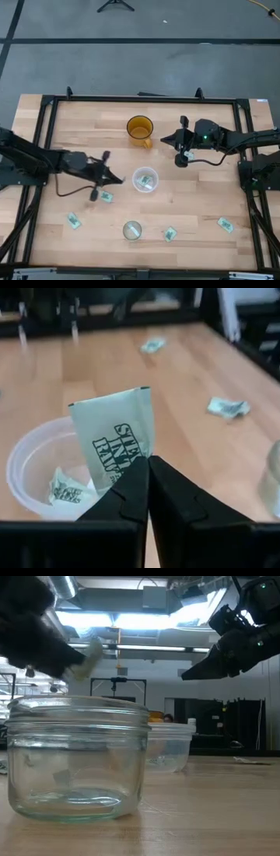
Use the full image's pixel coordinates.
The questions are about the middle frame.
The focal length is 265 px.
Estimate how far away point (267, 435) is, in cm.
31.9
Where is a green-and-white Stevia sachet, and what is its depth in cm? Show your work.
Location: (118, 437)
Edges: (82, 450), (154, 432)
Apparent size = √((154 - 82)² + (450 - 432)²) = 74 px
Physical size ≈ 3.1 cm
Depth = focal length × physical size / apparent size = 265 × 3.1 / 74 = 11.1 cm
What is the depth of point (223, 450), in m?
0.30
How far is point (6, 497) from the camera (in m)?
0.25
